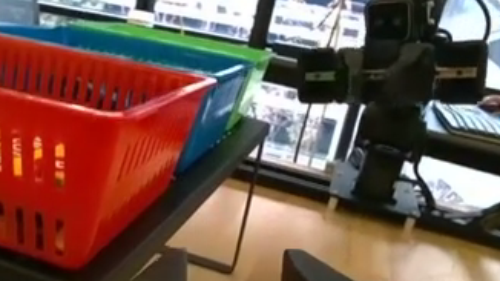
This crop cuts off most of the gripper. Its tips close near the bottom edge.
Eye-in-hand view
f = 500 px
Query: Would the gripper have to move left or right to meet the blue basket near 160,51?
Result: left
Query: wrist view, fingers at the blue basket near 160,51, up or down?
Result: up
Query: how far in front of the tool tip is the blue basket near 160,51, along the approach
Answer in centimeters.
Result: 26.6
